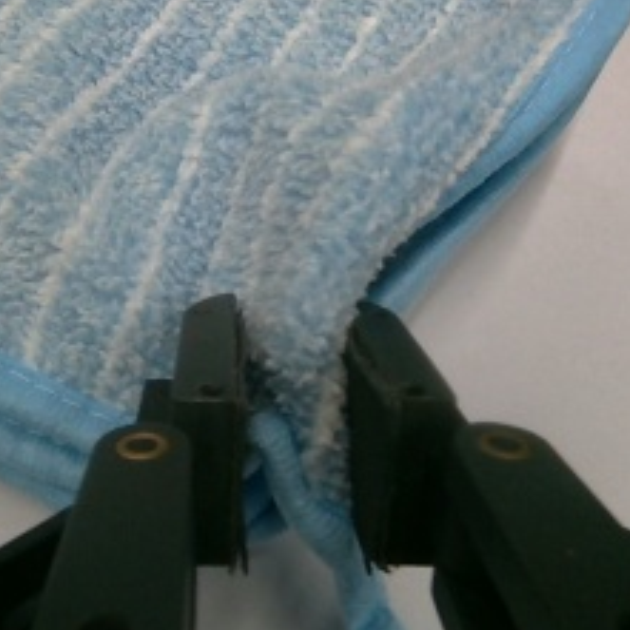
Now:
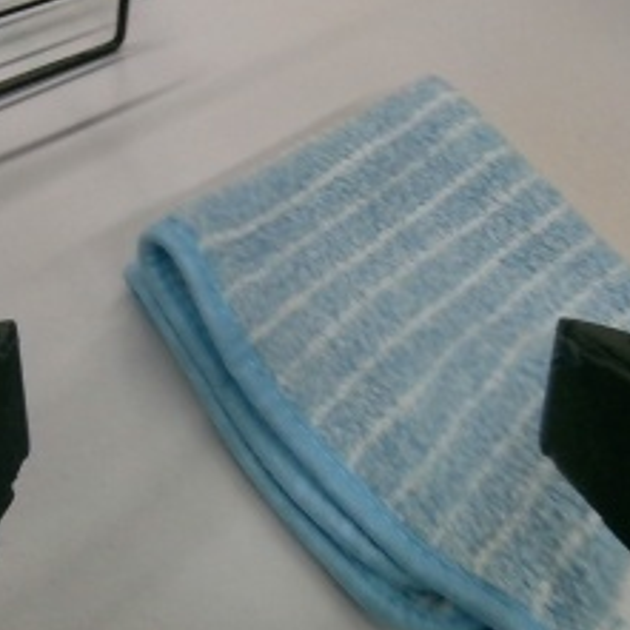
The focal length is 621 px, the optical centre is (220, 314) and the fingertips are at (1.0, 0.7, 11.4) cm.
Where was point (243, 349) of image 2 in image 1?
out of view
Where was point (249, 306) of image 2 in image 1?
out of view
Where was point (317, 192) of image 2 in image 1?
out of view
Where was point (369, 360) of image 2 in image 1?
[3, 201]
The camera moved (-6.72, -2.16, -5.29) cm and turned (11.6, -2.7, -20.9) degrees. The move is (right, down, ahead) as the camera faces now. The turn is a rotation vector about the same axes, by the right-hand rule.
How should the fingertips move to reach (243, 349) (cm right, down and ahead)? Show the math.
Same point in image 1: out of view, so can't triangulate
Depth by eye ≈ 16.1 cm
Right of the camera = (x - centre x) · depth / focal length = (243 - 220) · 16.1 / 621 = 0.6 cm
Down from the camera = (y - centre y) · depth / focal length = (349 - 314) · 16.1 / 621 = 0.9 cm
From the fingertips = (right, down, depth) - fingertips = (0.6, 0.9, 16.1) - (1.0, 0.7, 11.4) = (-0.4, 0.2, 4.7) cm
Is that point where the fingertips would close? no
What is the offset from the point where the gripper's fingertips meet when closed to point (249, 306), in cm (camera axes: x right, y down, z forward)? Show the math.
Same point in image 1: out of view, so can't triangulate
Depth by eye ≈ 16.6 cm
Right of the camera = (x - centre x) · depth / focal length = (249 - 220) · 16.6 / 621 = 0.8 cm
Down from the camera = (y - centre y) · depth / focal length = (306 - 314) · 16.6 / 621 = -0.2 cm
From the fingertips = (right, down, depth) - fingertips = (0.8, -0.2, 16.6) - (1.0, 0.7, 11.4) = (-0.2, -0.9, 5.2) cm
Is that point where the fingertips would close? no
